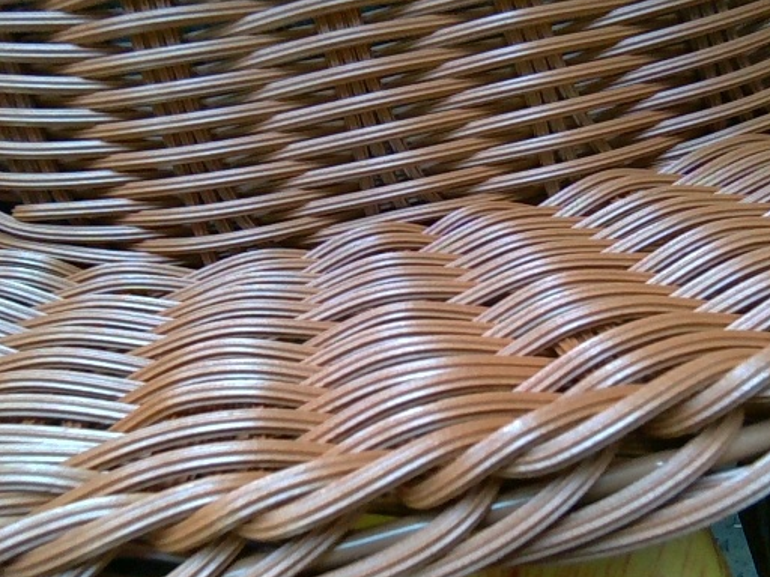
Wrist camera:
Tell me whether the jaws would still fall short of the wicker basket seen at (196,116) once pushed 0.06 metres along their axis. no
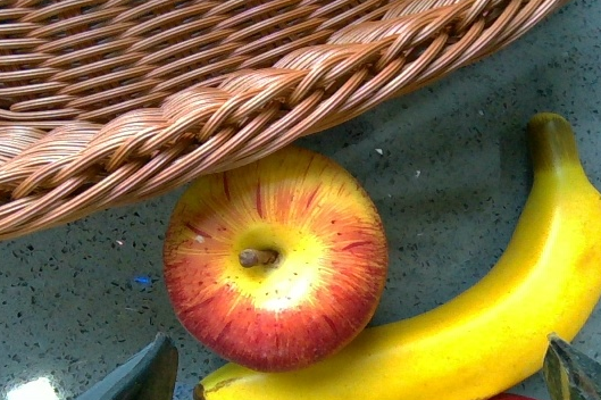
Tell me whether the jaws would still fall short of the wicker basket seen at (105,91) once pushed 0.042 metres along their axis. yes
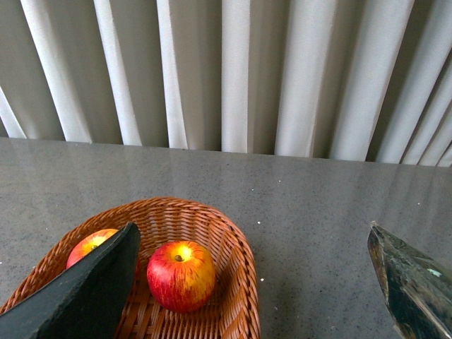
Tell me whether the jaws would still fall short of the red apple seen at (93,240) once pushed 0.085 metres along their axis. yes
